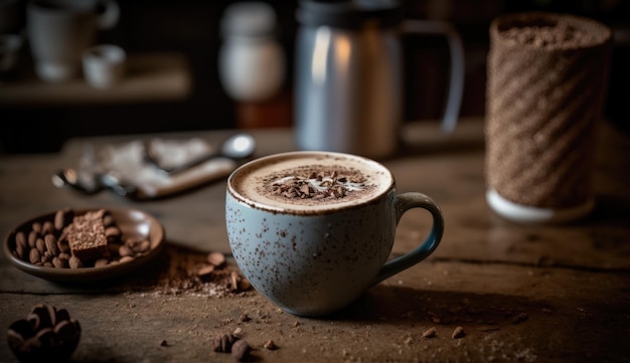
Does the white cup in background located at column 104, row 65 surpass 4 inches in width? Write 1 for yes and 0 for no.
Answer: 0
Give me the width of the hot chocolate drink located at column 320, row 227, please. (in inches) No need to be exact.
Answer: Roughly 4 inches
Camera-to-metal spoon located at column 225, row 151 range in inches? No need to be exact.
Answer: Roughly 34 inches
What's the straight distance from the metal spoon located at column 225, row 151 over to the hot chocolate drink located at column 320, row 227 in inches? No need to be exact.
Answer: Roughly 11 inches
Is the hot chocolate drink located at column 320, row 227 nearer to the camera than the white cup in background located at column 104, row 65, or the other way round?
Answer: The hot chocolate drink
